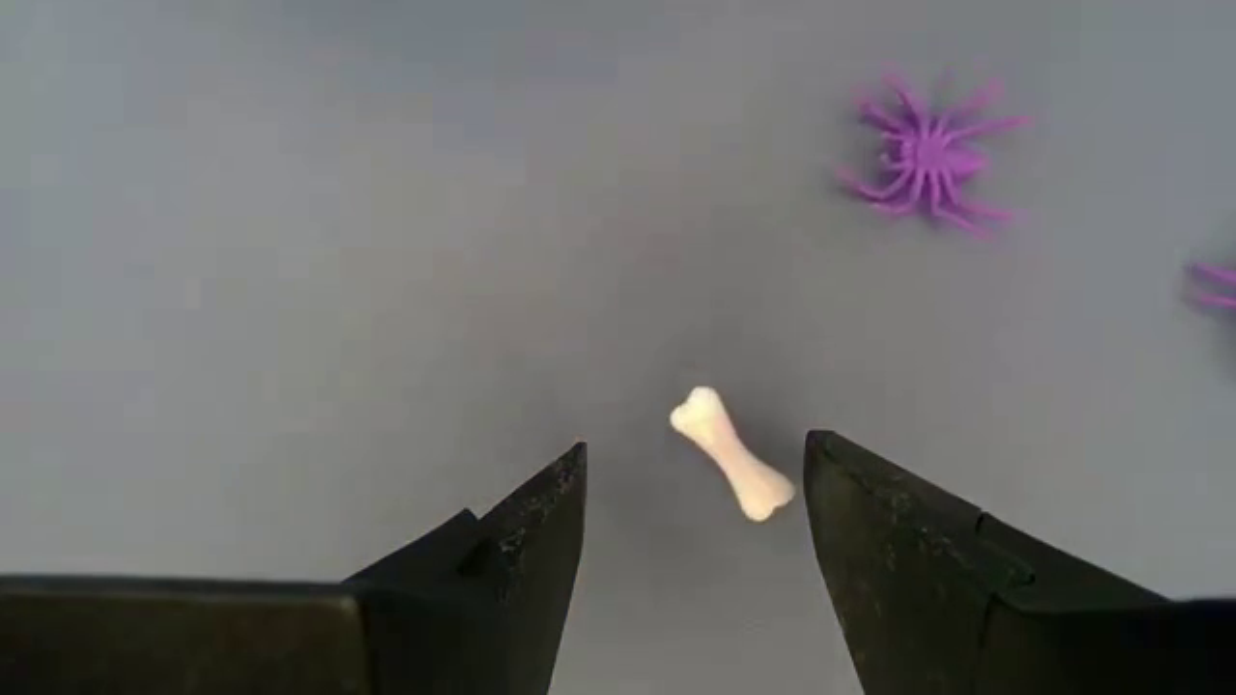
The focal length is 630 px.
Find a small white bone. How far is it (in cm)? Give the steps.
Pixel: (730, 454)
Edges: (686, 400), (777, 510)
Size in the image = sqrt((777 - 686)^2 + (510 - 400)^2) = 143 px
Actual size ≈ 2.5 cm
Distance from the camera = focal length * actual size / size in the image = 630 * 2.5 / 143 = 11.0 cm
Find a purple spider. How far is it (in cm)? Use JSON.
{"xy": [927, 157], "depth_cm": 10.9}
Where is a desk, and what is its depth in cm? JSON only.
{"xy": [290, 230], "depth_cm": 11.0}
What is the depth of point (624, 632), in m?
0.109
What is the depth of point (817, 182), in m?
0.111
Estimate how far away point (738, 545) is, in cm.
10.9
